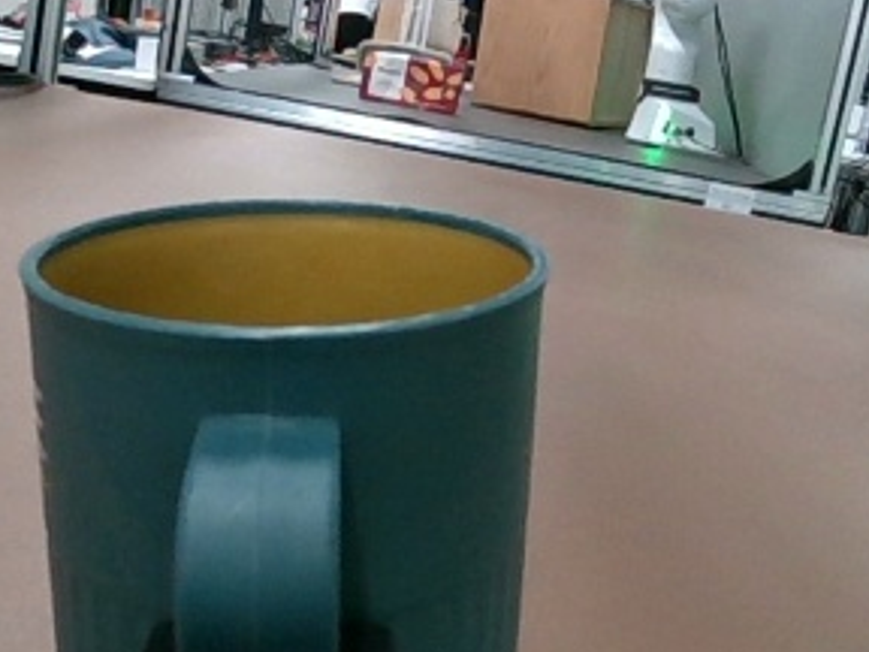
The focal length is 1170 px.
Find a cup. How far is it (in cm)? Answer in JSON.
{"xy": [288, 384], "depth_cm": 14.8}
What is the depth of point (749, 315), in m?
0.78
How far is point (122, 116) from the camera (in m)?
1.28
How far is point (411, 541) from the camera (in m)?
0.16
